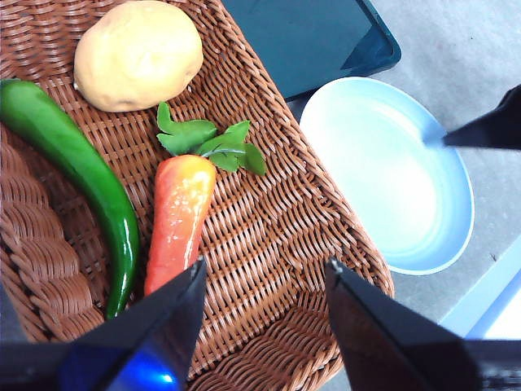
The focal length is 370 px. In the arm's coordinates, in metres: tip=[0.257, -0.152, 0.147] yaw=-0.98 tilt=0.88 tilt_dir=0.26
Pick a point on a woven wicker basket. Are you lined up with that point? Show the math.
Woven wicker basket: at (278, 235)
Where the gripper would land if lowered vertically: (193, 321)
Error right in the image ≈ 0.057 m
Error up in the image ≈ 0.064 m
Image right, in the arm's axes = (cos(yaw), sin(yaw)) = (cos(-0.98), sin(-0.98)) = (0.557, -0.830)
Image up, in the arm's axes = (-sin(yaw), cos(yaw)) = (0.830, 0.557)
Move = error right · image right + error up · image up = 0.057 · (0.557, -0.830) + 0.064 · (0.830, 0.557) = (0.085, -0.012) m
New position = tip + move = (0.257, -0.152) + (0.085, -0.012) = (0.342, -0.164) m
Distance to move = √(0.085² + (-0.012)²) = 0.086 m
Lined up (within 0.02 m)? 0.086 ≥ 0.02, so no
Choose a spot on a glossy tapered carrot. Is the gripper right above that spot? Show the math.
Glossy tapered carrot: at (179, 221)
Where the gripper would land if lowered vertically: (193, 321)
Error right in the image ≈ -0.021 m
Error up in the image ≈ 0.054 m
Image right, in the arm's axes = (cos(yaw), sin(yaw)) = (cos(-0.98), sin(-0.98)) = (0.557, -0.830)
Image up, in the arm's axes = (-sin(yaw), cos(yaw)) = (0.830, 0.557)
Move = error right · image right + error up · image up = -0.021 · (0.557, -0.830) + 0.054 · (0.830, 0.557) = (0.033, 0.048) m
New position = tip + move = (0.257, -0.152) + (0.033, 0.048) = (0.290, -0.104) m
Distance to move = √(0.033² + 0.048²) = 0.058 m
Lined up (within 0.02 m)? 0.058 ≥ 0.02, so no
